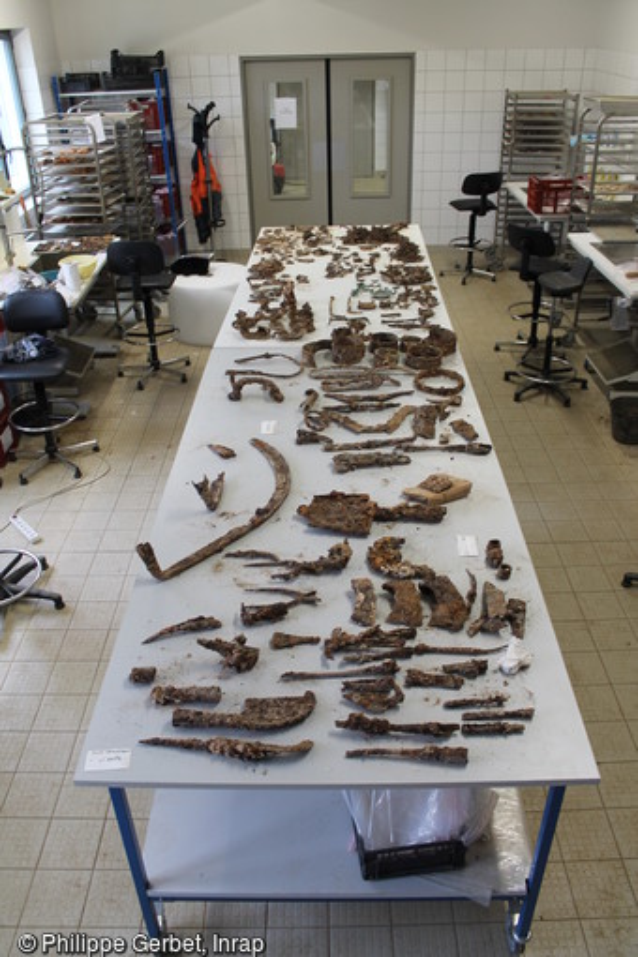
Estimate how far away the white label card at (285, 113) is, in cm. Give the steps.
Edge pixels: (285, 97), (285, 130)
Physical size ≈ 37.4 cm
Size in the image = 130 - 97 = 33 px
Focal length ≈ 800 px
Distance from the camera = focal length × physical size / size in the image = 800 × 37.4 / 33 = 906.7 cm
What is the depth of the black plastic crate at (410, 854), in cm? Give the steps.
Edge pixels: (356, 852), (465, 865)
Physical size ≈ 32.3 cm
Size in the image = √((465 - 356)² + (865 - 852)²) = 110 px
Distance from the camera = focal length × physical size / size in the image = 800 × 32.3 / 110 = 234.9 cm
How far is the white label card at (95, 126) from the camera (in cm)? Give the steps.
Edge pixels: (92, 113), (99, 144)
Physical size ≈ 27.3 cm
Size in the image = √((99 - 92)² + (144 - 113)²) = 32 px
Distance from the camera = focal length × physical size / size in the image = 800 × 27.3 / 32 = 682.5 cm
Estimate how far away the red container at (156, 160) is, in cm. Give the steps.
Edge pixels: (154, 145), (158, 175)
Physical size ≈ 32.5 cm
Size in the image = √((158 - 154)² + (175 - 145)²) = 30 px
Distance from the camera = focal length × physical size / size in the image = 800 × 32.5 / 30 = 866.7 cm
